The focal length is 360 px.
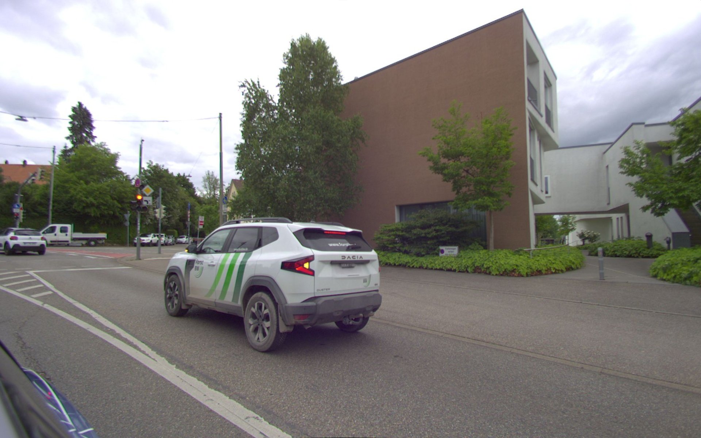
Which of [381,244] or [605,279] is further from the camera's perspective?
[605,279]

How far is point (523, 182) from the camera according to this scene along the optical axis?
14330 millimetres

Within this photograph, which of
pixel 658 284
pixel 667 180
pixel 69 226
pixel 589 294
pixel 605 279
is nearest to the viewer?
pixel 589 294

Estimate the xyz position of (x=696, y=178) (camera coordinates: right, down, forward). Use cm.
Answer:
(1254, -136, 1301)

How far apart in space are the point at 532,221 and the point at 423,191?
4982 mm

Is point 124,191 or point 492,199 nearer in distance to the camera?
point 492,199

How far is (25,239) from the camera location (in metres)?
19.2

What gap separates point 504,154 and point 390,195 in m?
6.64

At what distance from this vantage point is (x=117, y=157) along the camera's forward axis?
42408mm

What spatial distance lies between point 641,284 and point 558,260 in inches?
121

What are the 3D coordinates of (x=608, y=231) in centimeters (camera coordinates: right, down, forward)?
(2454, 124, 3395)

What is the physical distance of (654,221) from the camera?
666 inches

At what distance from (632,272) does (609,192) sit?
1708 centimetres

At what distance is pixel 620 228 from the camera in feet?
100

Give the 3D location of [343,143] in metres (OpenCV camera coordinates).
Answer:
(-0.07, -3.21, 16.20)

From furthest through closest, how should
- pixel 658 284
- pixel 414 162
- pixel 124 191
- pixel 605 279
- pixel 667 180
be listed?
pixel 124 191
pixel 414 162
pixel 667 180
pixel 605 279
pixel 658 284

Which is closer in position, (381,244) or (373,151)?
(381,244)

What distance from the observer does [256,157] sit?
16.2 metres

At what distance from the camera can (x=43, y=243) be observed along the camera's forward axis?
19.8m

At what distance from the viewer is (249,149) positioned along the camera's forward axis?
16.4 meters

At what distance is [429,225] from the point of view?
14.9 metres

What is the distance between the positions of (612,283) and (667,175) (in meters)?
5.87

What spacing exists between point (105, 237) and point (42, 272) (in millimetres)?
29447
